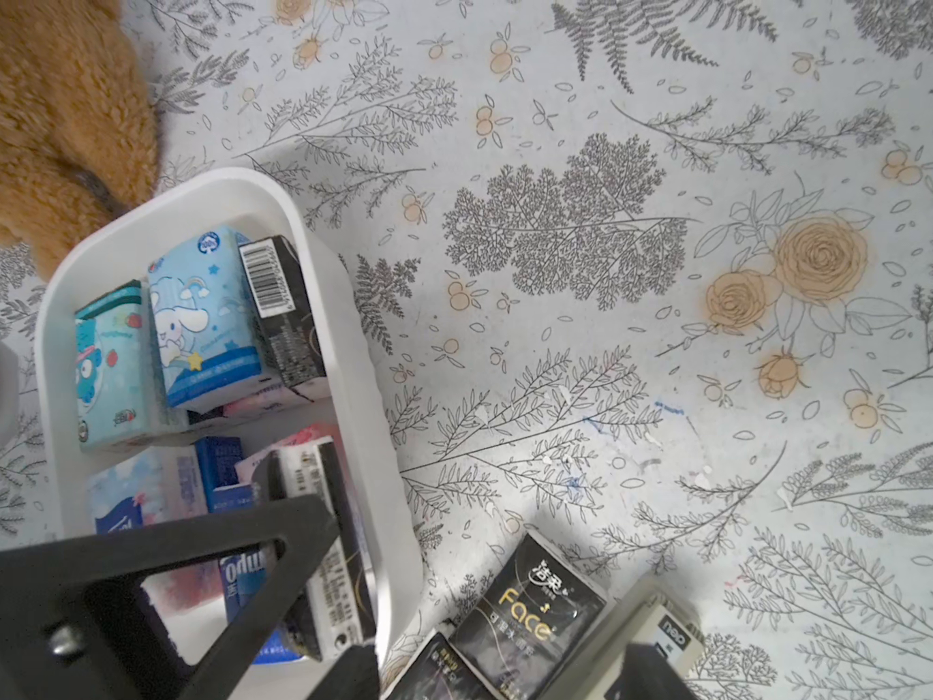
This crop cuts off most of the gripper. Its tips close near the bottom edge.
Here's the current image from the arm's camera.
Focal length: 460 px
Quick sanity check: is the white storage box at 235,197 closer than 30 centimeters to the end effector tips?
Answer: Yes
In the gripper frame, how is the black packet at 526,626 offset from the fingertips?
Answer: 1.1 centimeters to the right, 8.8 centimeters down, 8.3 centimeters forward
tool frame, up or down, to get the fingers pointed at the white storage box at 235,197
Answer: Up
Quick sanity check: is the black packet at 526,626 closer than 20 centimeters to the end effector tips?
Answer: Yes
